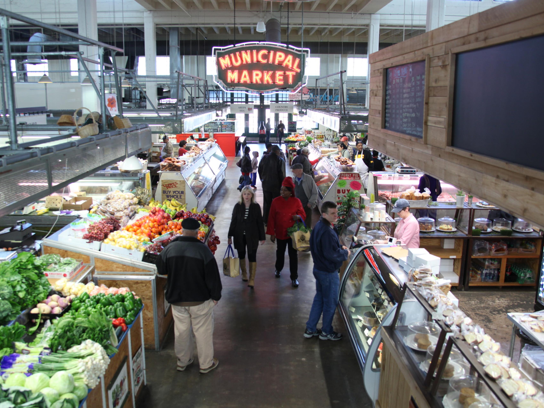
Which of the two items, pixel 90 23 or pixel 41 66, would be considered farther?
pixel 41 66

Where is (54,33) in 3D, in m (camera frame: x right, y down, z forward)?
(-9.85, -7.75, 20.09)

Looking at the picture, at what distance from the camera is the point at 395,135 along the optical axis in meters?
4.48

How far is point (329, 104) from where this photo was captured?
14811mm

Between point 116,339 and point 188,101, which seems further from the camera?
point 188,101

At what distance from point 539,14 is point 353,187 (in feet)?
22.9

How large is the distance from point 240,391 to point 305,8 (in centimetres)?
1672

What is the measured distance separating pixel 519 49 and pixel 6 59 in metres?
3.34

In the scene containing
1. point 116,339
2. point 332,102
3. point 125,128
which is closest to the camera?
point 116,339

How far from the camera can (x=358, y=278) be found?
5.41 metres

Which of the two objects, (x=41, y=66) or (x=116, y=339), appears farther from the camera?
(x=41, y=66)

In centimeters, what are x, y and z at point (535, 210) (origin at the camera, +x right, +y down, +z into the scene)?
(139, 4, 234)

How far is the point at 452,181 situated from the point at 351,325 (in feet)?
8.10

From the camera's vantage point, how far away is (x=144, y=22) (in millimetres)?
18152

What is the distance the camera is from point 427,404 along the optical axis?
9.44ft

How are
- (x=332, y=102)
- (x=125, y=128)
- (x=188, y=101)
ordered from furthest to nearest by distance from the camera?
(x=188, y=101), (x=332, y=102), (x=125, y=128)

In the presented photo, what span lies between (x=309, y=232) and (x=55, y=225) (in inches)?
165

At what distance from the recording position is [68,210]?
7695 millimetres

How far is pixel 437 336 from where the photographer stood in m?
3.35

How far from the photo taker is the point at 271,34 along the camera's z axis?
15180 mm

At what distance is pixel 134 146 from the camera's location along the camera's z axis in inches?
227

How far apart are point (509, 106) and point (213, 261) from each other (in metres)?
3.15

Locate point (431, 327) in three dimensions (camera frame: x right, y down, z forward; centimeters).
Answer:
(124, 96, 347)
